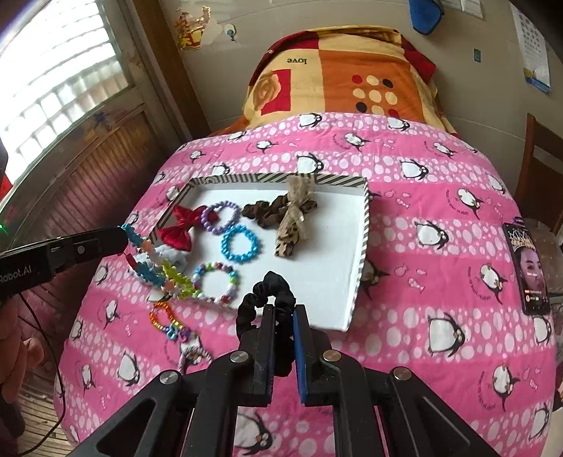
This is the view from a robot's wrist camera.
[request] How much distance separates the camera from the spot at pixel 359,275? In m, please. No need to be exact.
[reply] 0.22
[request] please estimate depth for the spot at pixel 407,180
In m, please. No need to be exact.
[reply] 0.34
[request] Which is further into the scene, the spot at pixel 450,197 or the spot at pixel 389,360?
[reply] spot at pixel 450,197
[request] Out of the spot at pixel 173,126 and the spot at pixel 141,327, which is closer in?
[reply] spot at pixel 141,327
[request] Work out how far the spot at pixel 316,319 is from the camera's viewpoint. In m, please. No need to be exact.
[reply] 0.23
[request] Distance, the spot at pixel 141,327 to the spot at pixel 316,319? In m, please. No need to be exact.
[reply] 0.25
